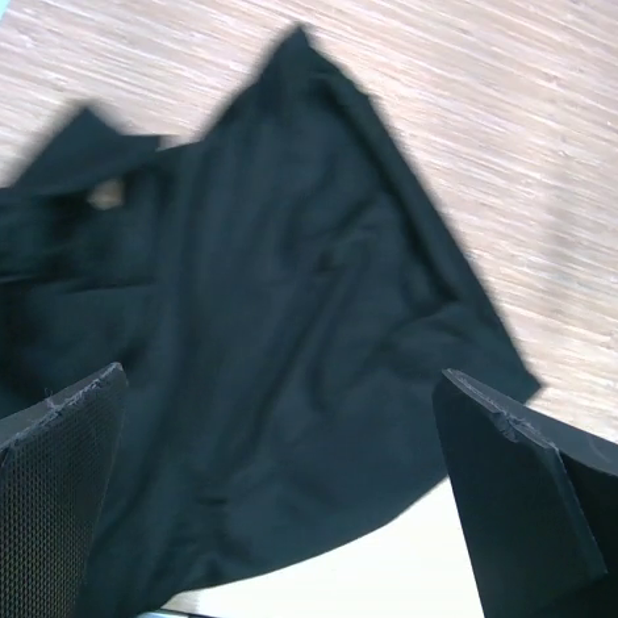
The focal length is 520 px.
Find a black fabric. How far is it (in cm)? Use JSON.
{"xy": [282, 292], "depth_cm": 40.3}
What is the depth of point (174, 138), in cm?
41.0
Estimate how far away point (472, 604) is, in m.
0.388
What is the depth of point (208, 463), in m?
0.364
